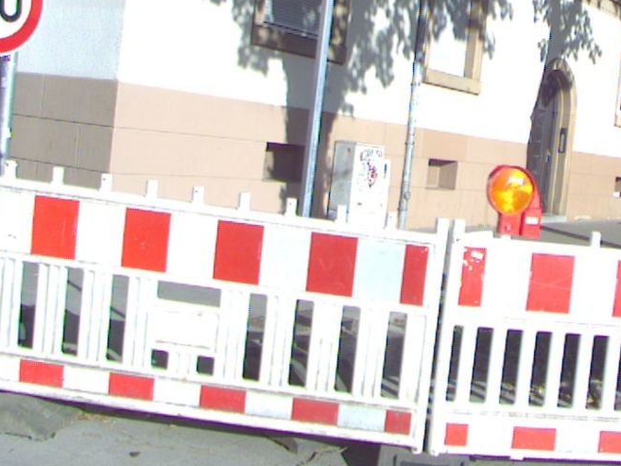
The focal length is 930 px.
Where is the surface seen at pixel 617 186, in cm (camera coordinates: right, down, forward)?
(669, -96, 1959)

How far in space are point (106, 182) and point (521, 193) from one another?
333 inches

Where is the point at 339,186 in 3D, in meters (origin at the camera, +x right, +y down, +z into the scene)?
(0.39, -0.55, 11.45)

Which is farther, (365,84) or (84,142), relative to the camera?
(365,84)

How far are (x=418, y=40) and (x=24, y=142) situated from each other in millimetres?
5354

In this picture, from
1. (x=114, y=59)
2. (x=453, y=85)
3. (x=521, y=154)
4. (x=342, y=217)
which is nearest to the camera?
(x=114, y=59)

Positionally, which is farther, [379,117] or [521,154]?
[521,154]

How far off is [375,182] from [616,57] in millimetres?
8735

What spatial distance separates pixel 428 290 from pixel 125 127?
5652mm

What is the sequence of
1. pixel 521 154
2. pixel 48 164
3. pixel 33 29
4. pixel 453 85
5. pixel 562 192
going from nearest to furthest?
pixel 33 29, pixel 48 164, pixel 453 85, pixel 521 154, pixel 562 192

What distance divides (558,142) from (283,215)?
7.86 meters

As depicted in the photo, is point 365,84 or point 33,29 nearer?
point 33,29

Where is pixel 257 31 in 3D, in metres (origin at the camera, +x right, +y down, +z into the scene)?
(-0.55, -2.10, 10.17)

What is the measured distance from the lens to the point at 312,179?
11258 mm

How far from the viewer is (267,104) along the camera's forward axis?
1051 centimetres

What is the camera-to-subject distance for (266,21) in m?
10.5

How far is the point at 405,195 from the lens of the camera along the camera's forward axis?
12.7 metres

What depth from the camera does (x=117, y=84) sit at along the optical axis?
29.4 feet

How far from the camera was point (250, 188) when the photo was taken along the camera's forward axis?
10.5 meters

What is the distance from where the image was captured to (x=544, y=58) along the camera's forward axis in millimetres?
15531

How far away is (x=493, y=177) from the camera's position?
1468 centimetres

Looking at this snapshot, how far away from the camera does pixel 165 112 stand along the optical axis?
370 inches

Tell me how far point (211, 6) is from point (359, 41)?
8.17 ft
